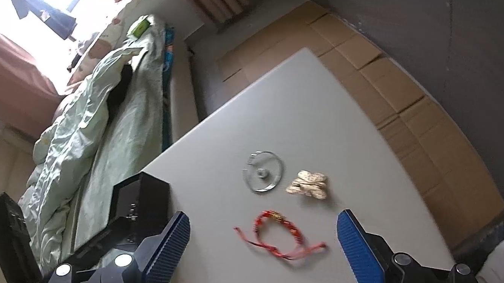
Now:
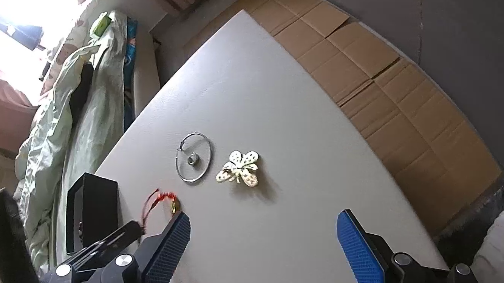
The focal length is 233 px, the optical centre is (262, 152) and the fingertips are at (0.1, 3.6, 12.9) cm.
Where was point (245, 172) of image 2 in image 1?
[315, 187]
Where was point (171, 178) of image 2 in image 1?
[234, 186]
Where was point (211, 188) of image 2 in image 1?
[278, 197]
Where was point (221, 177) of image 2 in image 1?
[292, 190]
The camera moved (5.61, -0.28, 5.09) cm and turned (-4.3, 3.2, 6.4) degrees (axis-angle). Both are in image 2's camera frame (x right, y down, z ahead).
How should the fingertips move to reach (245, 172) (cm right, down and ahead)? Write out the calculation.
In image 1: (315, 187)
Lens distortion: small
With the camera's turn undone = (315, 187) rotated by (4.3, -3.2, -6.4) degrees = (304, 164)
Parallax in x = 304 - 245 = 59 px
Pixels from centre = 304 - 262 = 42 px
Depth = (focal length * move right - pixels from centre * move ahead) / parallax = (233 * 5.61 - 42 * 5.09) / 59 = (1307.13 - 213.78) / 59 = 1093.35 / 59 = 18.5 cm
Right of the camera = (x - centre x) * depth / focal length = (245 - 262) * 18.5 / 233 = -1.3 cm
Down from the camera = (y - centre y) * depth / focal length = (172 - 152) * 18.5 / 233 = 1.6 cm
Offset = (right, down, depth) - fingertips = (-1.3, 1.6, 18.5) - (0.1, 3.6, 12.9) = (-1.4, -2.0, 5.6) cm
Would the fingertips close on that exact spot? no
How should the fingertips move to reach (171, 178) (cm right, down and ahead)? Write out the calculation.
In image 1: (234, 186)
Lens distortion: too large to triangulate
Depth by eye ≈ 24.3 cm
Right of the camera ≈ -10.1 cm
Down from the camera ≈ 2.8 cm
Offset = (right, down, depth) - fingertips = (-10.1, 2.8, 24.3) - (0.1, 3.6, 12.9) = (-10.2, -0.8, 11.4) cm
Would the fingertips close on that exact spot? no
